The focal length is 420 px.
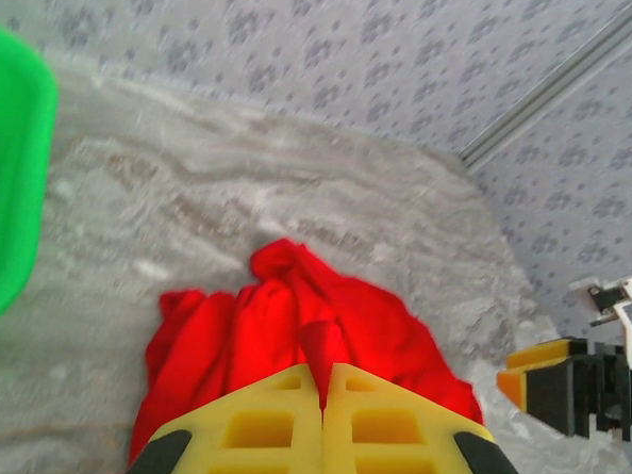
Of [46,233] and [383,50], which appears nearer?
[46,233]

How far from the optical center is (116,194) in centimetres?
41.3

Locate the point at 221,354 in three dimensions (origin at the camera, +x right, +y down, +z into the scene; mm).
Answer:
(-77, 96, 341)

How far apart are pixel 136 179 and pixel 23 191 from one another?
0.558 feet

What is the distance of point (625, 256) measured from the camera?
71.0cm

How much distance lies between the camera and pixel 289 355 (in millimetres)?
374

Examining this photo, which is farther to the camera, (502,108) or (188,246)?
(502,108)

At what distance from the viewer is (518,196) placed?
86.3 cm

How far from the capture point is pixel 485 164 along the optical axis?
36.41 inches

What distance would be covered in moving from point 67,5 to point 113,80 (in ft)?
0.275

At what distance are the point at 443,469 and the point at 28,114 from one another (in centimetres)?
37.0

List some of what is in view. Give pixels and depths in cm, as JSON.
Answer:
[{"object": "t-shirt", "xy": [289, 328], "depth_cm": 38.8}]

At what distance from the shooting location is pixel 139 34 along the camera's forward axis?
1.586 ft

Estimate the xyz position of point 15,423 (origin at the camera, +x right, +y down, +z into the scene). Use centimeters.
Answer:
(-20.4, 12.6, 28.2)

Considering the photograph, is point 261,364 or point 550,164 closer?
point 261,364

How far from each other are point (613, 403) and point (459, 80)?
22.33 inches

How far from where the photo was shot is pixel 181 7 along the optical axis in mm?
472

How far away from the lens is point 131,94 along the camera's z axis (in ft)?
1.615
